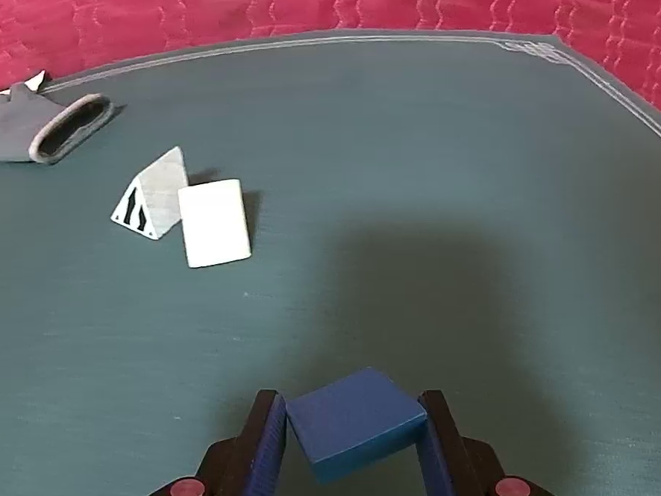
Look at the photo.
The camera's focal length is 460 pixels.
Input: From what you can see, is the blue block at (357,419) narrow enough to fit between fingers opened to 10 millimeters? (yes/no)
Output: No.
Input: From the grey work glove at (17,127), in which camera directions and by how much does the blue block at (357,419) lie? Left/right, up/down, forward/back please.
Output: Right by 286 millimeters / down by 165 millimeters / back by 186 millimeters.
